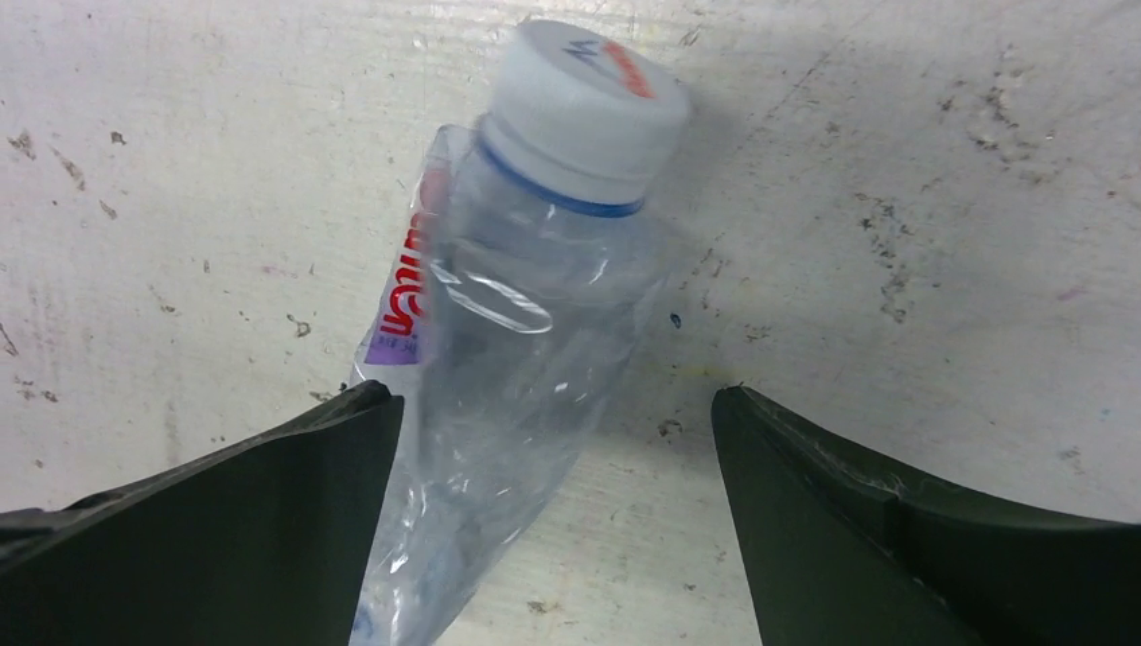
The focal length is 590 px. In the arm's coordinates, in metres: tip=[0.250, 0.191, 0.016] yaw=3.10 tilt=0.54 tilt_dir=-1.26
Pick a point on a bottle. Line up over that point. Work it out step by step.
Bottle: at (544, 263)
Going straight down, the gripper lands at: (554, 393)
Offset right in the picture: about 0.000 m
Offset up in the picture: about 0.036 m
Picture right, in the arm's axes = (cos(yaw), sin(yaw)) = (cos(3.10), sin(3.10)) = (-0.999, 0.042)
Picture up, in the arm's axes = (-sin(yaw), cos(yaw)) = (-0.042, -0.999)
Move = offset right * picture right + offset up * picture up = 0.000 * (-0.999, 0.042) + 0.036 * (-0.042, -0.999) = (-0.002, -0.036) m
Target = tip + move = (0.250, 0.191) + (-0.002, -0.036) = (0.248, 0.155) m
Length of the move = sqrt((-0.002)^2 + (-0.036)^2) = 0.036 m
Lined up to begin with (within 0.02 m)? 0.036 >= 0.02, so no
